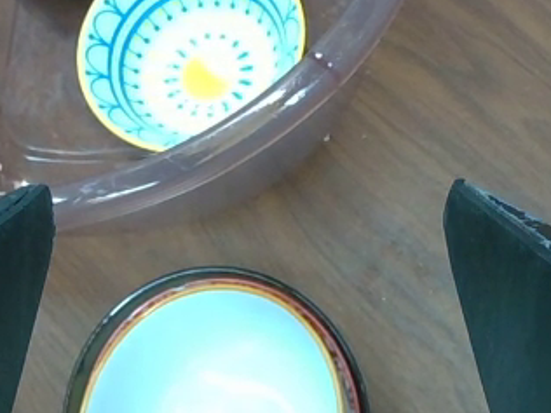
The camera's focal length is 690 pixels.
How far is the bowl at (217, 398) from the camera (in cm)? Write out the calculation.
Physical span ≈ 12.5 cm
Edges: (67, 396), (365, 396)
Apparent span = 365 − 67 = 298 px
Depth = focal length × physical span / apparent span = 690 × 12.5 / 298 = 28.9 cm
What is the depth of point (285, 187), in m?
0.377
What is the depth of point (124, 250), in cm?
38.1
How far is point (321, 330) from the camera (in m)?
0.277
